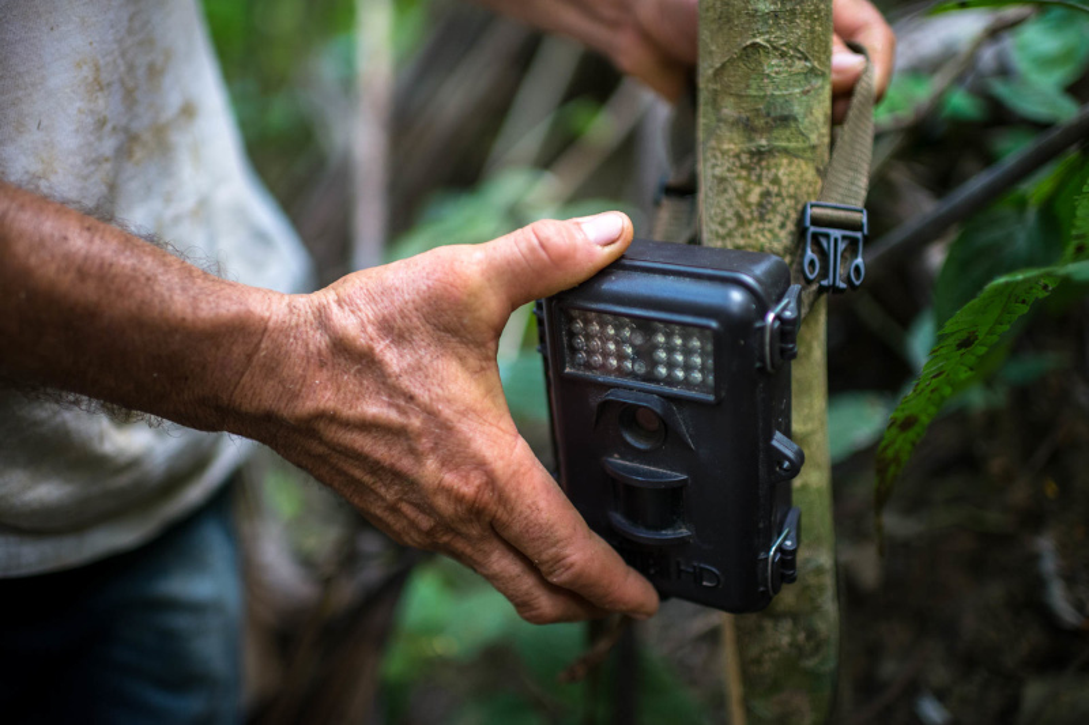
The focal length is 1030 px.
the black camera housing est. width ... 9.2 centimeters
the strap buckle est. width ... 2.2 centimeters
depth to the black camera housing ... 39.1 centimeters
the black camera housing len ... 14.3 centimeters
